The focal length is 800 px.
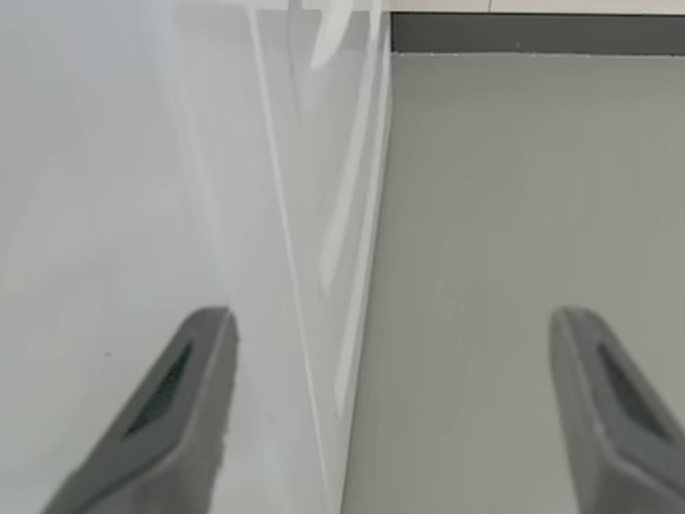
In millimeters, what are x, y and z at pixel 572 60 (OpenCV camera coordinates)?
(233, -200, 804)

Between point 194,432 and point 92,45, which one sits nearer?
point 194,432

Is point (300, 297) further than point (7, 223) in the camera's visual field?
Yes

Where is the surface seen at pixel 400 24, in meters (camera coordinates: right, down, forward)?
(0.059, -0.238, 0.821)

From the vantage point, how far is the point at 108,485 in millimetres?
82

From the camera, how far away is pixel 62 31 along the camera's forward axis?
15.7 cm

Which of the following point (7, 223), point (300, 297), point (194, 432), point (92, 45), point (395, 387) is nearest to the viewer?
point (194, 432)

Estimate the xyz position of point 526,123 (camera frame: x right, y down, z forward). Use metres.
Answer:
(0.169, -0.125, 0.735)

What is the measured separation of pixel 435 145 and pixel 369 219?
0.188 meters

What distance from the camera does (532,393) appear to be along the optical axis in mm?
525

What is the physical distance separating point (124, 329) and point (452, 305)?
39.0 centimetres

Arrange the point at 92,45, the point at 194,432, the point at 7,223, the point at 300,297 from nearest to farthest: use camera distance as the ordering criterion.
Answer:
the point at 194,432 < the point at 92,45 < the point at 7,223 < the point at 300,297

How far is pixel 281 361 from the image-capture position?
10.59 inches

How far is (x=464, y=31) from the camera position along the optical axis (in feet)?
2.681

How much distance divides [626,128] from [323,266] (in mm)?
463

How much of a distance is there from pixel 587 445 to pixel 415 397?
44.8cm

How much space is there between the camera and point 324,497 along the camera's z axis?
0.371 meters

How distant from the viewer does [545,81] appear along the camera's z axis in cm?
78.2

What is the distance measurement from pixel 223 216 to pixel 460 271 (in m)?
0.433

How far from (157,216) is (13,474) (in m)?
0.163

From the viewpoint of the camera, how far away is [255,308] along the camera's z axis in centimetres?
23.3

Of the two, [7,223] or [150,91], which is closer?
[150,91]

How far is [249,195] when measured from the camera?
0.221 metres
